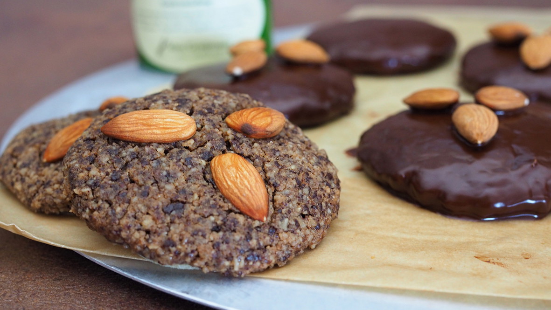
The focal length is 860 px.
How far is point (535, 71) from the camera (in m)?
0.319
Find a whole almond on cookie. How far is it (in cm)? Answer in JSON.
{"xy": [151, 126], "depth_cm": 22.2}
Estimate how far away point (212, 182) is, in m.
0.217
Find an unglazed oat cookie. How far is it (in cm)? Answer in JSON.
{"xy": [189, 192], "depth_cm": 21.3}
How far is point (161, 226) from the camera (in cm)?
20.8
